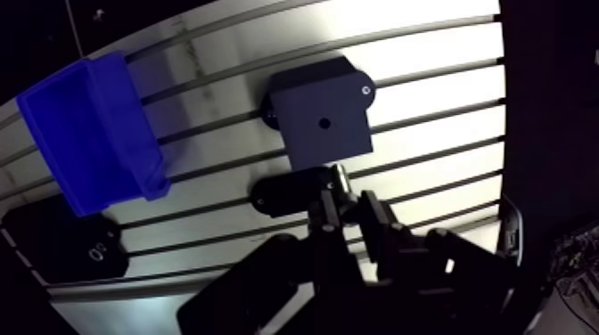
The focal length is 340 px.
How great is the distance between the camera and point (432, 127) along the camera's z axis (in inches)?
14.20

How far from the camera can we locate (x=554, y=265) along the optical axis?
5.724 ft

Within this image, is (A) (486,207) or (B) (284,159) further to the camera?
(A) (486,207)

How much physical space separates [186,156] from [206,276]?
0.650 feet

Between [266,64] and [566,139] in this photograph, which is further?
[566,139]

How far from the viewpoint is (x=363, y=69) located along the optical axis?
0.328 m

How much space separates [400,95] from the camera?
34.3 centimetres

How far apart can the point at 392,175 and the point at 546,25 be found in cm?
142.0

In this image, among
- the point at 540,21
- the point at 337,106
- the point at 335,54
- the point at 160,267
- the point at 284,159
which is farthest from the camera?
the point at 540,21

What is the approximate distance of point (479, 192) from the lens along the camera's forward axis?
40.6 centimetres

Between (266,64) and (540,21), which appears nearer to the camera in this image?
(266,64)

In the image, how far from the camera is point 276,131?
363mm

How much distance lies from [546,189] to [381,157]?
1.802 m

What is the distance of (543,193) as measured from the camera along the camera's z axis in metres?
1.546

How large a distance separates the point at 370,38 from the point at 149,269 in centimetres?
43.2

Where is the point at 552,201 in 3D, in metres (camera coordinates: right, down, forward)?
(1.581, 0.184, 1.580)

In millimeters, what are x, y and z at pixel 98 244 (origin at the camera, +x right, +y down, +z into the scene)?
(-275, 108, 437)

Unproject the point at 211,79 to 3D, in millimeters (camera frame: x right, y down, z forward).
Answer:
(-77, -94, 339)

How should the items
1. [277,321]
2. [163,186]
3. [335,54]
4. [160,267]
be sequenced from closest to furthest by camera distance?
[335,54], [163,186], [160,267], [277,321]

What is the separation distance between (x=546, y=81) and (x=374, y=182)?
1.467 meters

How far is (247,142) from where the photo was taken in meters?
0.369

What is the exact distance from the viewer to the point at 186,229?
429 mm

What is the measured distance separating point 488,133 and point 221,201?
13.25 inches
